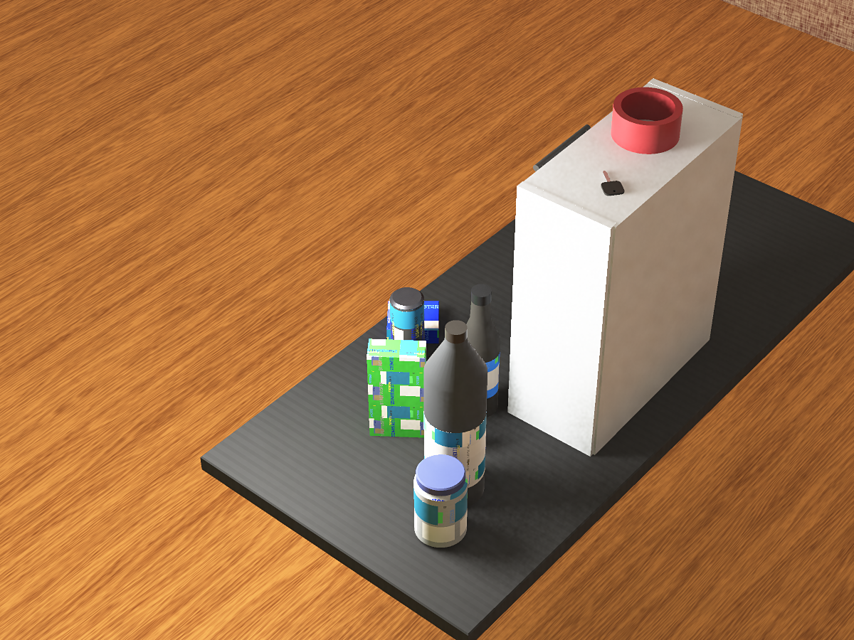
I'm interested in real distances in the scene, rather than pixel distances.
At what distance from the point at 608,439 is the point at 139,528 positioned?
4.692ft

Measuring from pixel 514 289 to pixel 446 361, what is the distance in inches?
7.99

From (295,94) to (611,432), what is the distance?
260.5 centimetres

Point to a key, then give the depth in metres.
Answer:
(611,186), 2.202 metres

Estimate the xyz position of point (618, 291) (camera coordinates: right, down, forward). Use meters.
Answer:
(0.265, -0.039, 2.236)

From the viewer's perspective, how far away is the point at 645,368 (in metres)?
2.440

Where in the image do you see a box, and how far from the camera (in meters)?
(396, 387), 2.383 meters

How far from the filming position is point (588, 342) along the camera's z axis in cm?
228.4

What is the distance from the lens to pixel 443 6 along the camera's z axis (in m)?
5.201

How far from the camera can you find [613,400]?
239.0 cm

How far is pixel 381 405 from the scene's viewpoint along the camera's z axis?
2.409 meters

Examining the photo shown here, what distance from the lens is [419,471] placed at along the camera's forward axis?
7.312 feet

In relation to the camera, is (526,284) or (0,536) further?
(0,536)

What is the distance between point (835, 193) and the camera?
4.430m

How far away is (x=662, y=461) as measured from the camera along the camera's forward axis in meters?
3.665

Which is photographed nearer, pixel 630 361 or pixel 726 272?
pixel 630 361

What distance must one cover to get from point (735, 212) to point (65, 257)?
202.0 cm

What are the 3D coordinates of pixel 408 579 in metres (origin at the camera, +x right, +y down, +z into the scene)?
(-0.025, 0.359, 2.241)

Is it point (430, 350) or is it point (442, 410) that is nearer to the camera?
point (442, 410)
